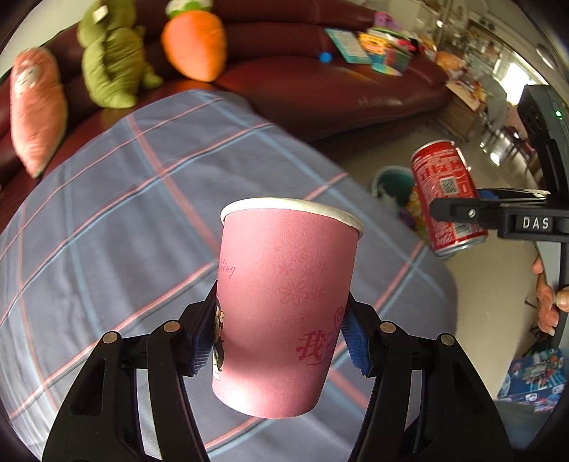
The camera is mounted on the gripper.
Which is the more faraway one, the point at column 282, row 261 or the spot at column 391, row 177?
The spot at column 391, row 177 lies farther out.

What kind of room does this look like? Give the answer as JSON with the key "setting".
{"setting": "living room"}

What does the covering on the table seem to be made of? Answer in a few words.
Woven fabric

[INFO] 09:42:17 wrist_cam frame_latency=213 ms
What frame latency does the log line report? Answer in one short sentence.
The frame latency is 213 ms.

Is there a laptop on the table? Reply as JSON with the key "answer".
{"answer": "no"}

